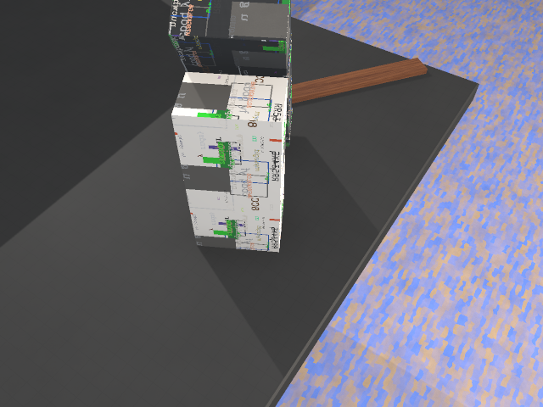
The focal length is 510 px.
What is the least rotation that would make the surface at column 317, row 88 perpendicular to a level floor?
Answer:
88 degrees
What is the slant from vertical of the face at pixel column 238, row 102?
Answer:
90 degrees
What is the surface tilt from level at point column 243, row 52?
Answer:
60 degrees
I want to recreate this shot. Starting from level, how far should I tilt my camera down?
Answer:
51 degrees
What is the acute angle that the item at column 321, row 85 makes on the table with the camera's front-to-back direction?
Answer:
71 degrees
